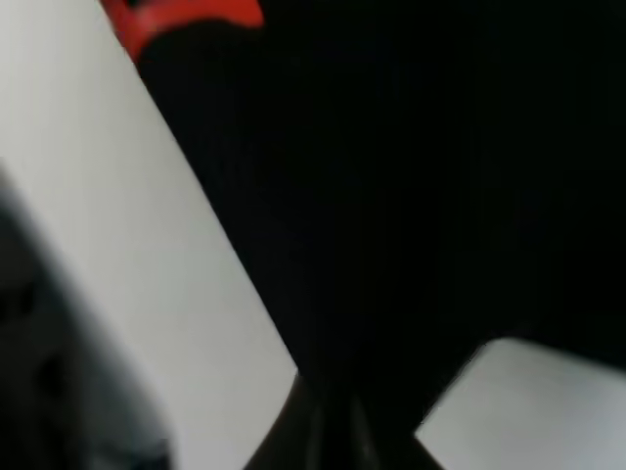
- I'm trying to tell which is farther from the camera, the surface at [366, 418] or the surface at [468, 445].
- the surface at [468, 445]
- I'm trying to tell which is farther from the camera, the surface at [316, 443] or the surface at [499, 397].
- the surface at [499, 397]
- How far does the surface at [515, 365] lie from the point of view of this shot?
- 10.2 in
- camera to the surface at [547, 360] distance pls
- 10.0 in
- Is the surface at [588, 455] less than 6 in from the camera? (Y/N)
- N
